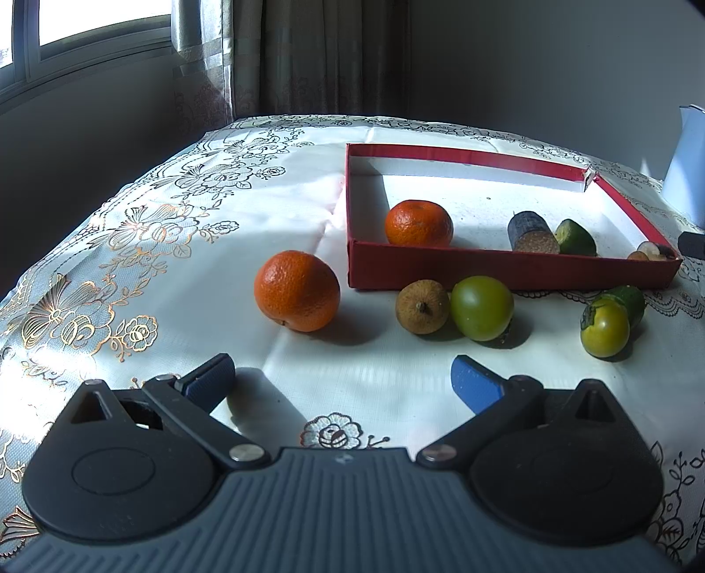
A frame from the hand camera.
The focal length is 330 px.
the small brown fruit located at column 422, row 303 - width: 3 centimetres
the small brown fruit located at column 422, row 303 camera range: 16 centimetres
depth order the tray vs the green fruit located at column 480, row 303 - farther: the tray
